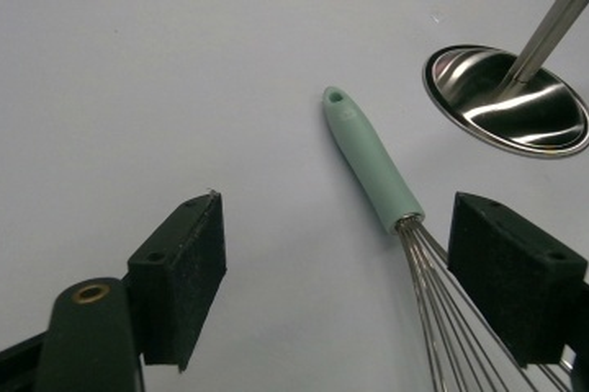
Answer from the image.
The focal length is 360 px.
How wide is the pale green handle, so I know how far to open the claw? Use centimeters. 2.1
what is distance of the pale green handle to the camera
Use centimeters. 18.7
